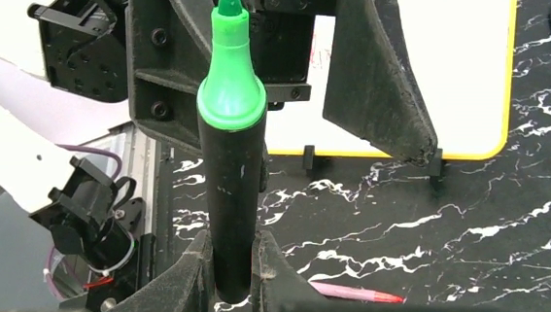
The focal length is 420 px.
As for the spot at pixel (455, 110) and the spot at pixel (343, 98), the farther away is the spot at pixel (455, 110).
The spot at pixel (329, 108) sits 8.7in from the camera.
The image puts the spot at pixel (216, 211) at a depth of 4.5in.
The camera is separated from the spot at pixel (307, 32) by 8.7in.
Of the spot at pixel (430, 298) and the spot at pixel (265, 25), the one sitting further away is the spot at pixel (430, 298).
